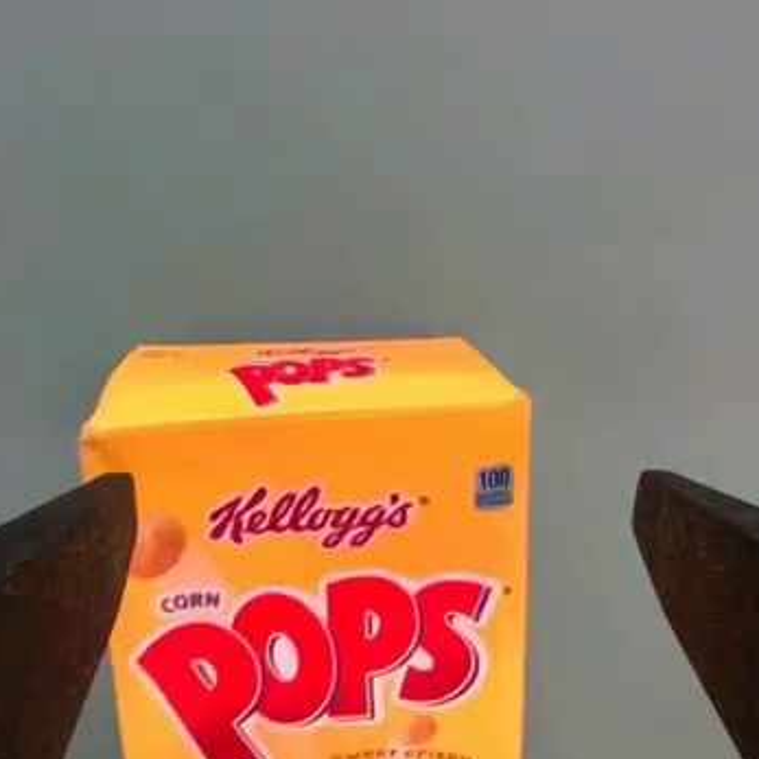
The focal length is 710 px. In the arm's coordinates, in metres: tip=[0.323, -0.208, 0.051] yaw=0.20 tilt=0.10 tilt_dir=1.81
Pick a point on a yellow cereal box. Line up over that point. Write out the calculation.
Yellow cereal box: pixel (318, 637)
Where the gripper would land: (409, 518)
Error right in the picture ≈ -0.013 m
Error up in the picture ≈ -0.020 m
Picture right, in the arm's axes = (cos(yaw), sin(yaw)) = (cos(0.20), sin(0.20)) = (0.980, 0.199)
Picture up, in the arm's axes = (-sin(yaw), cos(yaw)) = (-0.199, 0.980)
Move = error right × picture right + error up × picture up = -0.013 × (0.980, 0.199) + (-0.020) × (-0.199, 0.980) = (-0.009, -0.022) m
New position = tip + move = (0.323, -0.208) + (-0.009, -0.022) = (0.314, -0.230) m
Length of the move = √((-0.009)² + (-0.022)²) = 0.024 m
Lined up before the move (within 0.02 m)? 0.024 ≥ 0.02, so no
